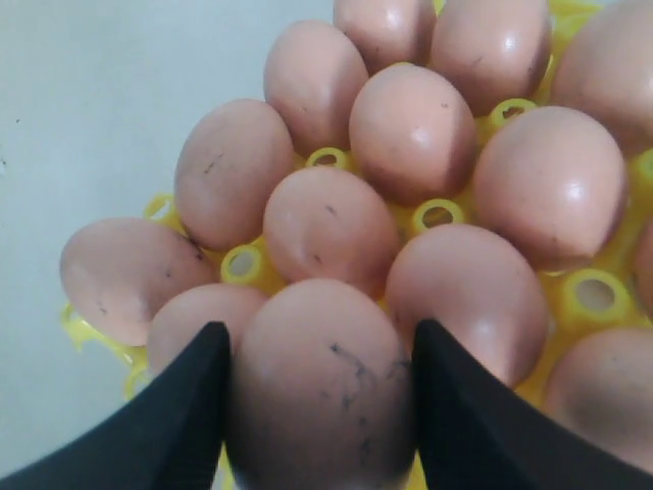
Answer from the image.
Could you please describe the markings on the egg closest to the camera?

Dark smudges and specks

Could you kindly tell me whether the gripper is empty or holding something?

The gripper is holding an egg between its black fingers.

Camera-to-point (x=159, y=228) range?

18.7 cm.

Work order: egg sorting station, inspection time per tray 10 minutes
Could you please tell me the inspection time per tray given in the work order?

The inspection time per tray is 10 minutes.

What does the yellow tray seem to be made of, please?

The yellow tray seems to be made of plastic.

